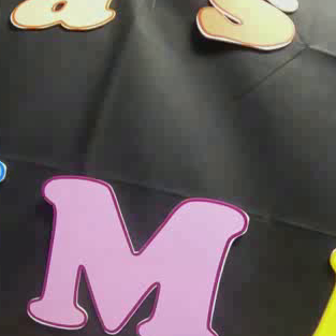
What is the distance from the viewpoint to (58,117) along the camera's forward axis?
583mm

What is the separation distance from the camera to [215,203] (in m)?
0.551

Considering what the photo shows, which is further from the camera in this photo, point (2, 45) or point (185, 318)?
point (2, 45)

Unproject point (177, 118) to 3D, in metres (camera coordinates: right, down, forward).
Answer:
(0.016, -0.096, 0.579)

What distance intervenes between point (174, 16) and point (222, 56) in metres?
0.136

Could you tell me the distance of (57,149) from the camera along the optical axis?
574mm

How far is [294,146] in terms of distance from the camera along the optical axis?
0.575 metres

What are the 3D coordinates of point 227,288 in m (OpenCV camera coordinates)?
(0.102, 0.225, 0.533)

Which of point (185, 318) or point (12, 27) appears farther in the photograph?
point (12, 27)

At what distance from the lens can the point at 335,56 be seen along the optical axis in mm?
623

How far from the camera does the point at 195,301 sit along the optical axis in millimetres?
529

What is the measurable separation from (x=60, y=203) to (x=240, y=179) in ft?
0.997

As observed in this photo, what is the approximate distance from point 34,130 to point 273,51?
46.8 centimetres

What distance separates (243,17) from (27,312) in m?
0.769

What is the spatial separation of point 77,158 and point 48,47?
271mm

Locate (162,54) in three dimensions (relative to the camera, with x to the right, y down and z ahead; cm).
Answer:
(-1.0, -24.2, 60.7)

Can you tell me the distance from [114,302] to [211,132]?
0.366m

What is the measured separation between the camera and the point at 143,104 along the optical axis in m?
0.583

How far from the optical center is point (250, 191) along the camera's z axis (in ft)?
1.837

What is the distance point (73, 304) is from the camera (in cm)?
53.4
